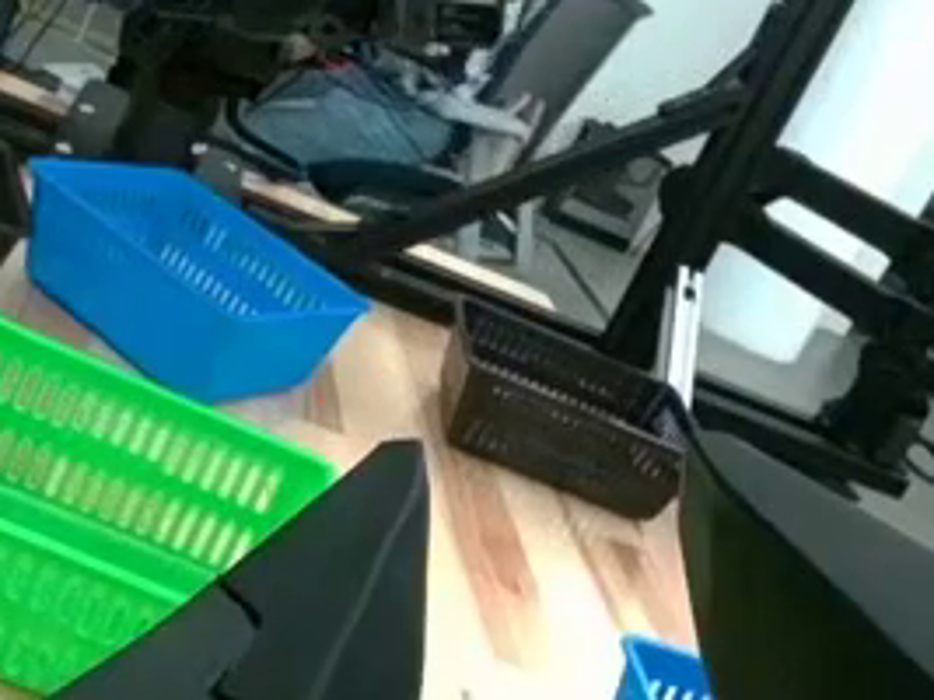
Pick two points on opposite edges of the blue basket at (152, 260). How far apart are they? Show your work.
Real size ≈ 16.0 cm
Opposite edges: (35, 183), (309, 372)
Size in pixels = sqrt((309 - 35)^2 + (372 - 183)^2) = 333 px
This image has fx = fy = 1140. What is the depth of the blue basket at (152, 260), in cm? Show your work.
Distance from the camera = focal length * real size / size in pixels = 1140 * 16.0 / 333 = 54.8 cm
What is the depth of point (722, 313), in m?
0.97
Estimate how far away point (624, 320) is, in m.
0.84
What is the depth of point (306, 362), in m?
0.58
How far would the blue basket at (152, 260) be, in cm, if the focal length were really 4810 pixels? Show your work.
Distance from the camera = focal length * real size / size in pixels = 4810 * 16.0 / 333 = 231.1 cm
